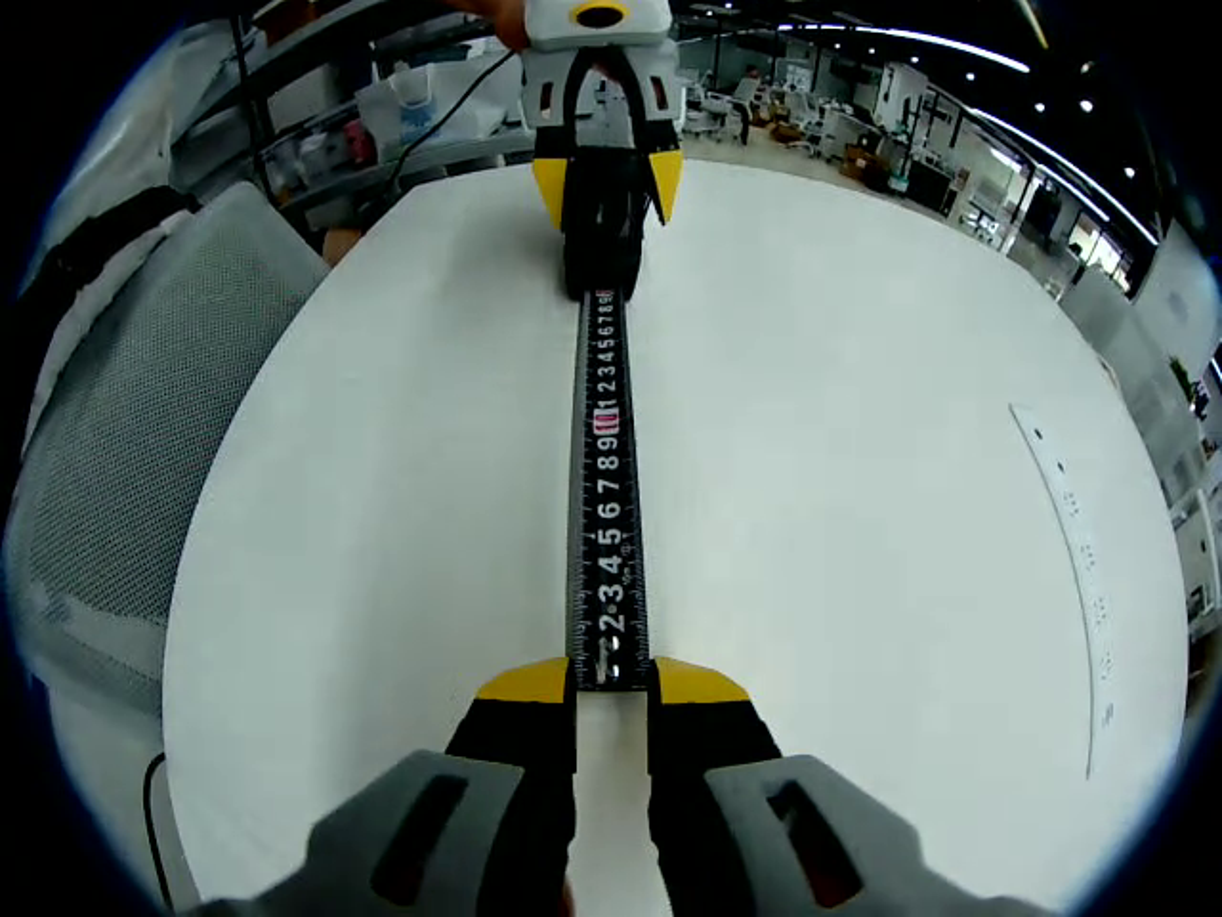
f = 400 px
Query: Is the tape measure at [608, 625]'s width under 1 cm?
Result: no
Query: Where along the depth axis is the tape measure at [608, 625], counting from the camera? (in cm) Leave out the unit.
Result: 11.7
